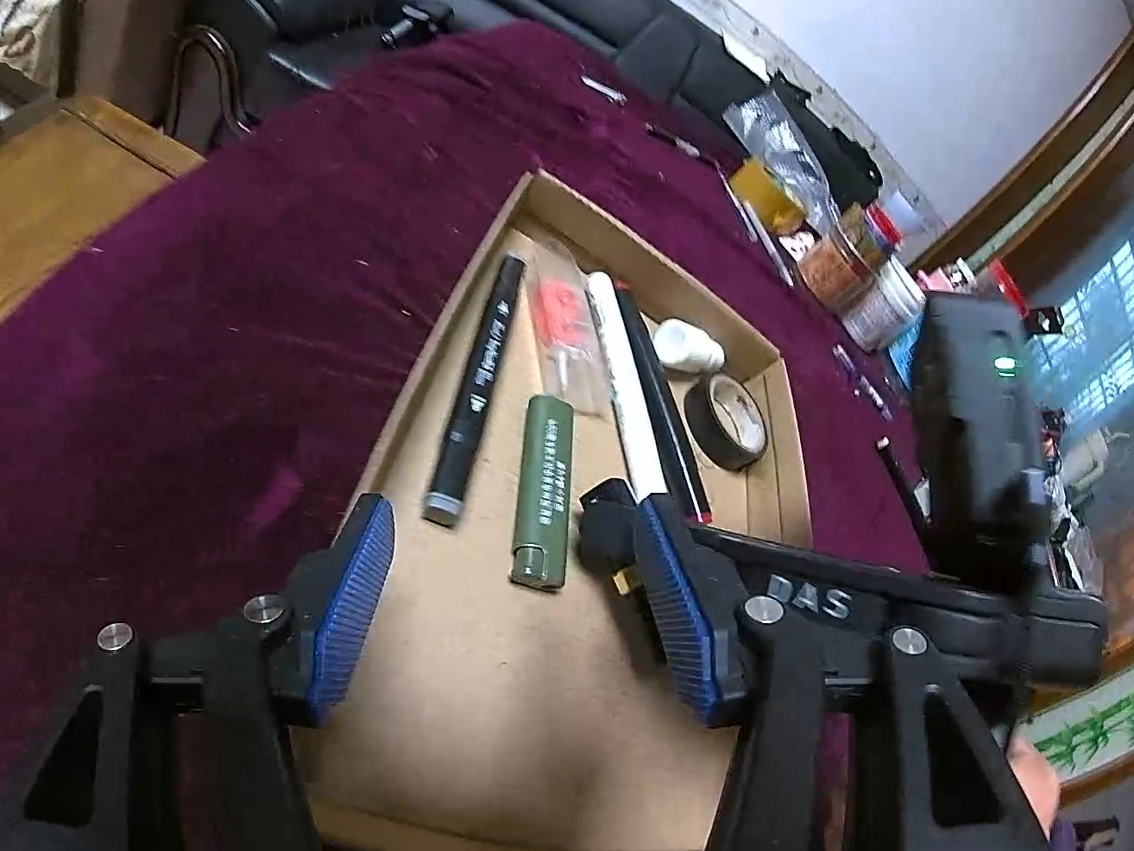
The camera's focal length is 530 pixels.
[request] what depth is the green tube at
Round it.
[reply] roughly 0.19 m
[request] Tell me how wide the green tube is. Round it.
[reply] roughly 0.02 m
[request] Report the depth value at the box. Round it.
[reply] roughly 0.17 m
